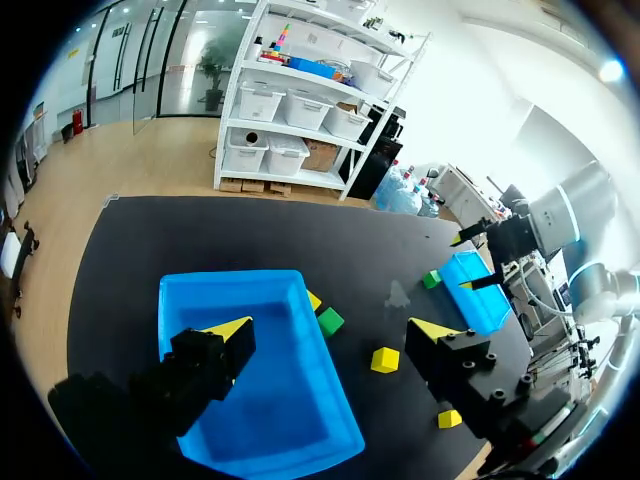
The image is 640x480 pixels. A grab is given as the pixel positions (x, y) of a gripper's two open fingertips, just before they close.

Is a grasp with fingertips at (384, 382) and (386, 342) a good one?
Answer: Yes

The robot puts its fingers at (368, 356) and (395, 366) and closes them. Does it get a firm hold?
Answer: Yes

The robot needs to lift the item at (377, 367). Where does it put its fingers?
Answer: [[379, 338], [386, 385]]

